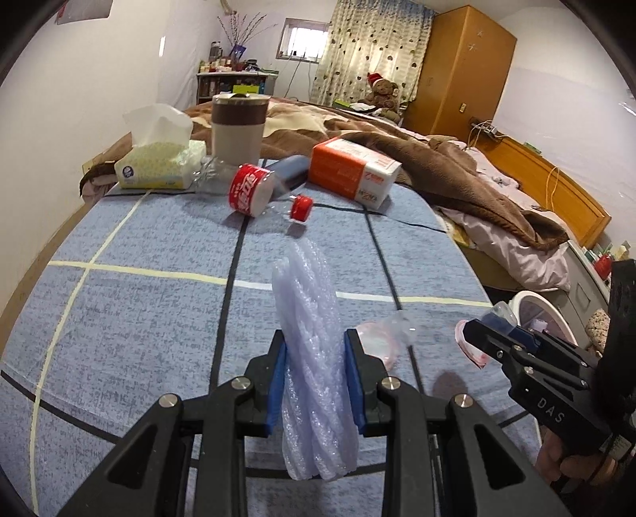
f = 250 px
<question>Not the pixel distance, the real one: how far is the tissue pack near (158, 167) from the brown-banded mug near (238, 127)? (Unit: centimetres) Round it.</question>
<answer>Approximately 13 centimetres.</answer>
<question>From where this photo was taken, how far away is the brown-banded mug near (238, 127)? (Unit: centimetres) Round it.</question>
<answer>Approximately 28 centimetres.</answer>
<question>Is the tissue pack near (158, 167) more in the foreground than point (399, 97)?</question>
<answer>Yes.</answer>
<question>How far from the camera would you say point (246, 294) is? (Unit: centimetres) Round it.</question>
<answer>Approximately 21 centimetres.</answer>
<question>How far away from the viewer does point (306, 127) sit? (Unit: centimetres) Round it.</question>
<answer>Approximately 67 centimetres.</answer>
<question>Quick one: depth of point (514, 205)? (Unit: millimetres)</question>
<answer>Approximately 686 millimetres.</answer>
